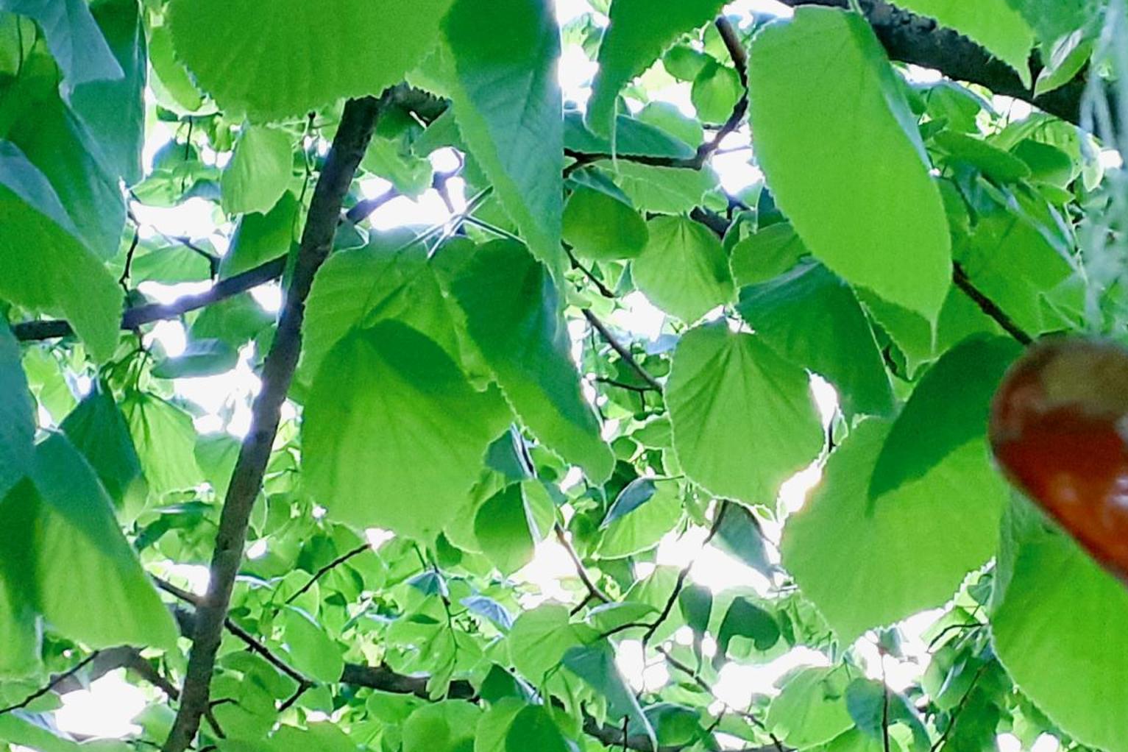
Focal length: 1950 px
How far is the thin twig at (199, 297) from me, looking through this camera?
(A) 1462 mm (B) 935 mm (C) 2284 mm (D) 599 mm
B
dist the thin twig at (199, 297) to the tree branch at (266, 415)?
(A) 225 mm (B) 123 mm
B
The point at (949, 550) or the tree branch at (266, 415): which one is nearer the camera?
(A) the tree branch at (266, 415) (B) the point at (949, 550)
B
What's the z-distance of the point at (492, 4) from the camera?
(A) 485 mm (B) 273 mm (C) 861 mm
A
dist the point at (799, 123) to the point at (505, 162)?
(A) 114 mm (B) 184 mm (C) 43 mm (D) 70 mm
D
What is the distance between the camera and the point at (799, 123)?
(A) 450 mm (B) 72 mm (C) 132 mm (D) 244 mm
A
